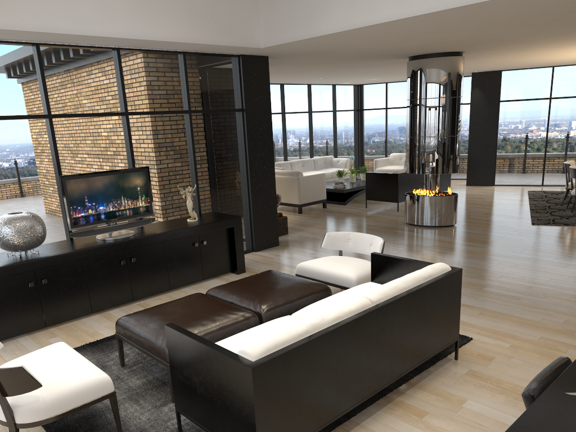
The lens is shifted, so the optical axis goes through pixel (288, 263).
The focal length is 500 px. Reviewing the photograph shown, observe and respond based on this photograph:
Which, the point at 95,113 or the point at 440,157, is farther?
the point at 440,157

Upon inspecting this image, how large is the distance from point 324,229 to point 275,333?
6182 mm

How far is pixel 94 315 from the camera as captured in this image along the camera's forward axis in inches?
205

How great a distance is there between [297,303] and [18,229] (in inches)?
106

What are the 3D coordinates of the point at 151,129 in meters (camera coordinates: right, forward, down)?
(-1.66, 6.03, -1.63)

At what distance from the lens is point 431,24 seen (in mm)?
5109

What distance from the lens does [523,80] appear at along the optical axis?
11695 millimetres

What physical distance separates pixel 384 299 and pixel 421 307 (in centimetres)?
38

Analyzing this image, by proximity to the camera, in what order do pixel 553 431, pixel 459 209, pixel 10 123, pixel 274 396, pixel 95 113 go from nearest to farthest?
pixel 553 431 < pixel 274 396 < pixel 10 123 < pixel 95 113 < pixel 459 209

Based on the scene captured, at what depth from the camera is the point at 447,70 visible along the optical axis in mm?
7639

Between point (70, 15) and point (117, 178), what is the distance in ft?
5.19

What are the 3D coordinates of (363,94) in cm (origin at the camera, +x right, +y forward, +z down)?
(219, 1445, -493)

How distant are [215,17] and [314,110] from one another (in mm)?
8026

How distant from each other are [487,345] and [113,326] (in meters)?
3.47

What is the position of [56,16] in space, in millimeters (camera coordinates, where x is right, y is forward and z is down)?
(-2109, 4524, -2255)

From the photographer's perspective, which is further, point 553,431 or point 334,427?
point 334,427

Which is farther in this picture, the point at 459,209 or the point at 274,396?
the point at 459,209

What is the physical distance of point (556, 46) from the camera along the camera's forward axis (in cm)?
758

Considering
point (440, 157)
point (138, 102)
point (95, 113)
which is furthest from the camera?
point (440, 157)

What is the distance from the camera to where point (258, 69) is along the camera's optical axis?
6.86 metres

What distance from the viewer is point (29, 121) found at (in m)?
5.10

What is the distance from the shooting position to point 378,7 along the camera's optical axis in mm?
4866

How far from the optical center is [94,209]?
523 centimetres
